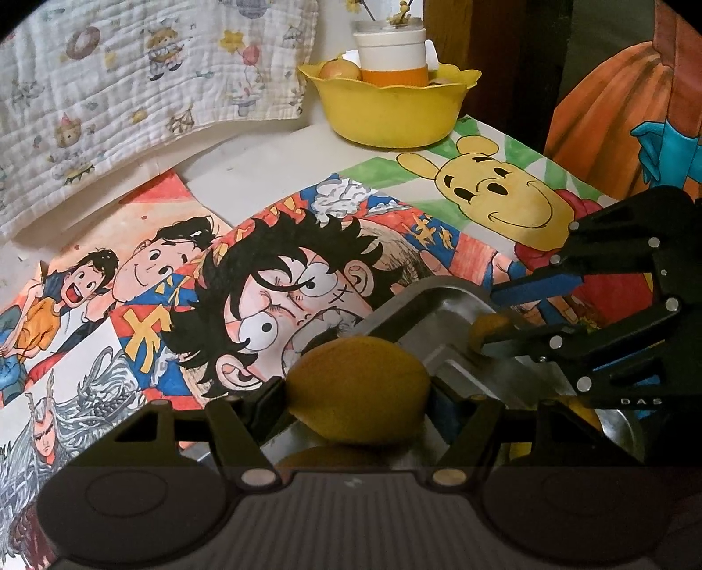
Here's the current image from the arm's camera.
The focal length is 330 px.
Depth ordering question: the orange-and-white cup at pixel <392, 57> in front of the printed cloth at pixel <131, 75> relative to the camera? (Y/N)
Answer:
N
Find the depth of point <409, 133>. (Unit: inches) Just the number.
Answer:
12.9
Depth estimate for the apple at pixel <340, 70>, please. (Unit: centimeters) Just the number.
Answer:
31.0
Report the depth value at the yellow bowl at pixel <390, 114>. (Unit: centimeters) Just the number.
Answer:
30.3
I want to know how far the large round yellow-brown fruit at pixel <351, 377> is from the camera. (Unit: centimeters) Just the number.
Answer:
13.8
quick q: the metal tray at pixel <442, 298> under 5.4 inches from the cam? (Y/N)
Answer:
N
